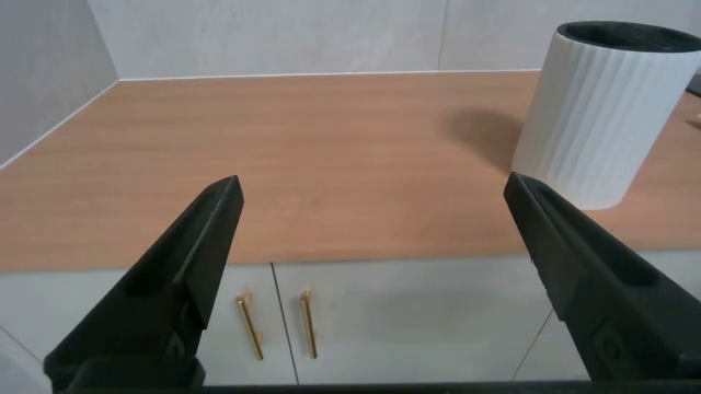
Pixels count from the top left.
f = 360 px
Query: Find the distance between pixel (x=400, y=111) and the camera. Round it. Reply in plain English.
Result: Relative to the camera, pixel (x=400, y=111) sits at a depth of 70 cm.
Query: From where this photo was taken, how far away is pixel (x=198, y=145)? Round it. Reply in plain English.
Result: The distance between the lens and pixel (x=198, y=145) is 59 cm.
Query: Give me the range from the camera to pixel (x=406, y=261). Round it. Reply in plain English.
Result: The camera is separated from pixel (x=406, y=261) by 43 cm.
